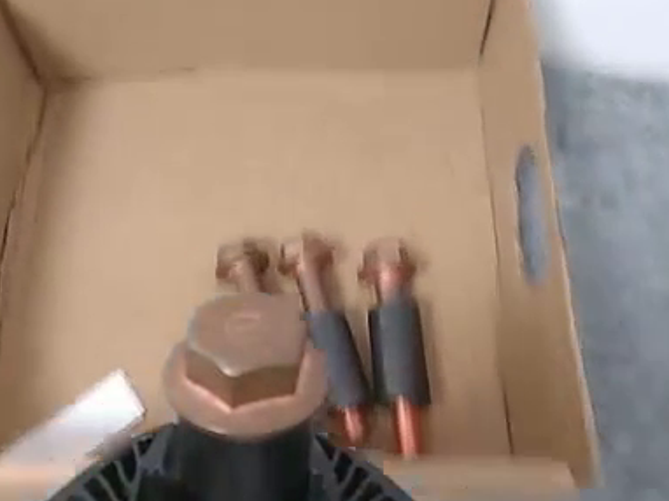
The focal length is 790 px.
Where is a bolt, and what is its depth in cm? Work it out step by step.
Pixel: (246, 338)
Edge pixels: (186, 350), (303, 350)
Size in the image = 303 - 186 = 117 px
Actual size ≈ 1.6 cm
Distance from the camera = focal length * actual size / size in the image = 790 * 1.6 / 117 = 10.8 cm
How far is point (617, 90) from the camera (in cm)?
33.0
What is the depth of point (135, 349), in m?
0.292
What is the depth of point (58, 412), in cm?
28.4
